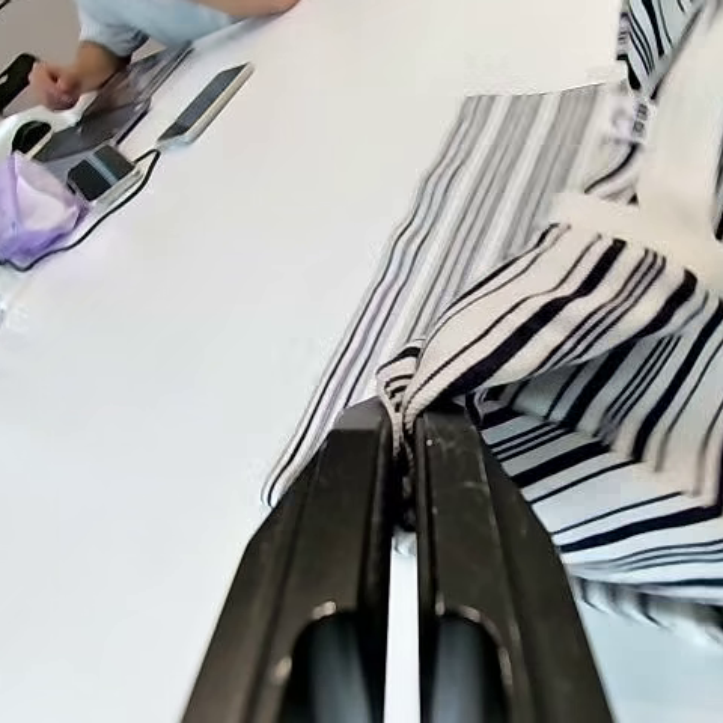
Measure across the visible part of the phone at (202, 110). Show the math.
Actual size ≈ 15.8 cm
Edges: (171, 145), (244, 65)
Apparent size = √((244 − 171)² + (145 − 65)²) = 108 px
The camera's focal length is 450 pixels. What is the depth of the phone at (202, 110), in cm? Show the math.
Distance = focal length × actual size ÷ apparent size = 450 × 15.8 ÷ 108 = 65.8 cm
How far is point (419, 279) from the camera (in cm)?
28.3
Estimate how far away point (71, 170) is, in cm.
61.8
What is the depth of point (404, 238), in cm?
31.4
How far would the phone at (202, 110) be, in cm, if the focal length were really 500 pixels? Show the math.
Distance = focal length × actual size ÷ apparent size = 500 × 15.8 ÷ 108 = 73.1 cm
